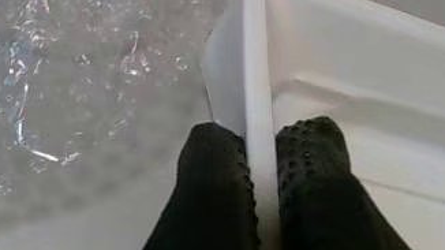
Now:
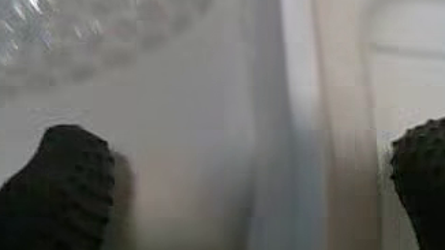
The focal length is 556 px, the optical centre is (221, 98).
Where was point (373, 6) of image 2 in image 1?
hidden
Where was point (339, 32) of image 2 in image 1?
hidden
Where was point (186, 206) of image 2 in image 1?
out of view
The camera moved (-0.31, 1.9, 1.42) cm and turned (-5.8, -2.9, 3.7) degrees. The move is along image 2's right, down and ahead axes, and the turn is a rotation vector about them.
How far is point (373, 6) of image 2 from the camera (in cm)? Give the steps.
Same point in image 1: hidden, so can't triangulate
Depth by eye ~ 11.5 cm
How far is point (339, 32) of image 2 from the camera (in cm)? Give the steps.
Same point in image 1: hidden, so can't triangulate
Depth by eye ~ 11.1 cm
